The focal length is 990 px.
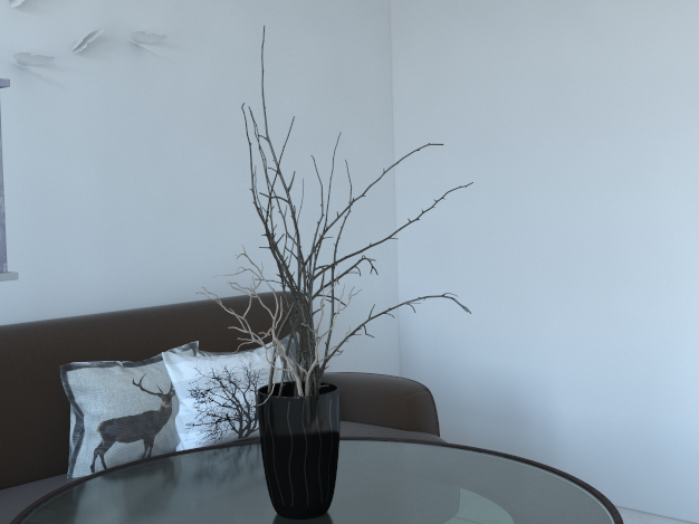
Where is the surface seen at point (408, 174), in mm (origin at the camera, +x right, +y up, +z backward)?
(254, 378, -4296)

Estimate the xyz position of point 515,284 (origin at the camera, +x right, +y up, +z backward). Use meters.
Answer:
(0.66, -0.09, -3.96)

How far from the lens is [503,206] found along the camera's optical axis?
3978mm

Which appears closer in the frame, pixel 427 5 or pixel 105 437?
pixel 105 437

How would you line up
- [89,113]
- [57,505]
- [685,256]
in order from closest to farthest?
1. [57,505]
2. [89,113]
3. [685,256]

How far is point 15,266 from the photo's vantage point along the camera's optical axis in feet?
9.93

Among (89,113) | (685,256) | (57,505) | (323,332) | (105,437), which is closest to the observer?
(57,505)

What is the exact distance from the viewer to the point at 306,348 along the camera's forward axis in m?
2.10

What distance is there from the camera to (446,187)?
13.6 ft

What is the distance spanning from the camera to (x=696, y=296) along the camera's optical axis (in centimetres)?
347

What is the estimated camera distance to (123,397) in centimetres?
275

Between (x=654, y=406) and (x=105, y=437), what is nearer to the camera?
(x=105, y=437)

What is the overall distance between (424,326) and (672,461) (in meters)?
1.17

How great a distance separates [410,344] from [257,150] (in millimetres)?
1168

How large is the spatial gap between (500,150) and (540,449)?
1.19m

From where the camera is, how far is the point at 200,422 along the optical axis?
113 inches

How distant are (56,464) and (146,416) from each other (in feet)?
0.98

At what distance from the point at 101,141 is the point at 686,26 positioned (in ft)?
6.65

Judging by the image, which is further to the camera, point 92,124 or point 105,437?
point 92,124

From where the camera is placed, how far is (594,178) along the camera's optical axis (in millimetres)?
3696

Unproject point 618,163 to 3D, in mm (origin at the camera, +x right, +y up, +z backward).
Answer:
(975, 358, -3627)

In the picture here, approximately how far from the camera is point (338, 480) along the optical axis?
240cm

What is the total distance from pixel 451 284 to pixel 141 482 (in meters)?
2.04
